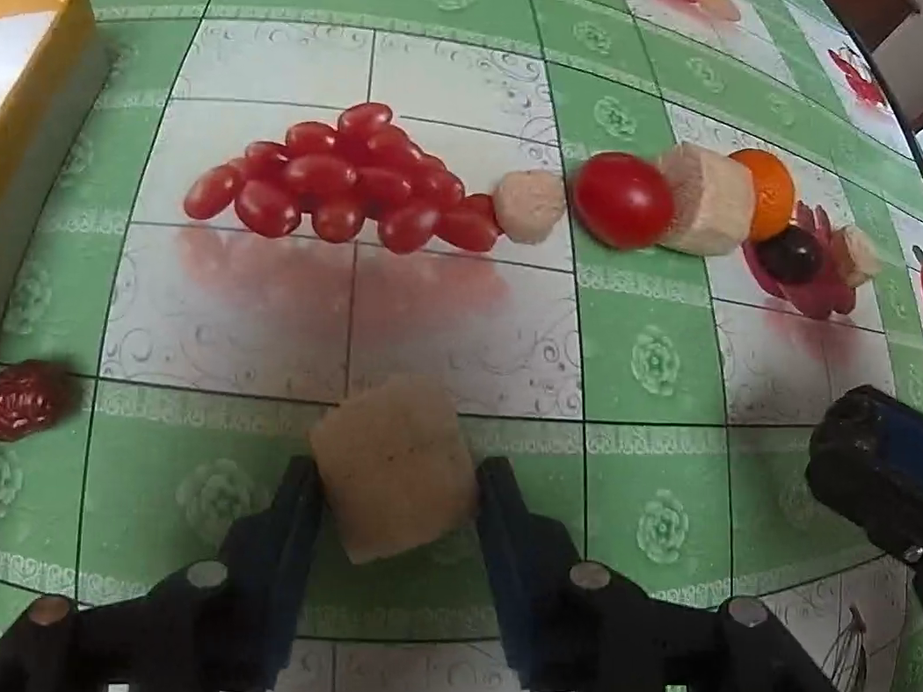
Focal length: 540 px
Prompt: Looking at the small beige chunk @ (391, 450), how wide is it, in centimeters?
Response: 3.1 cm

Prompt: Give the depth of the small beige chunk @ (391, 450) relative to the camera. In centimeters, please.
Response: 11.0 cm

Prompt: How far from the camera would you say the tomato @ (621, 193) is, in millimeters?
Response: 145 mm

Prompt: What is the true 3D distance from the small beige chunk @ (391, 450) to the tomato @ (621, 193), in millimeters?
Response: 99 mm

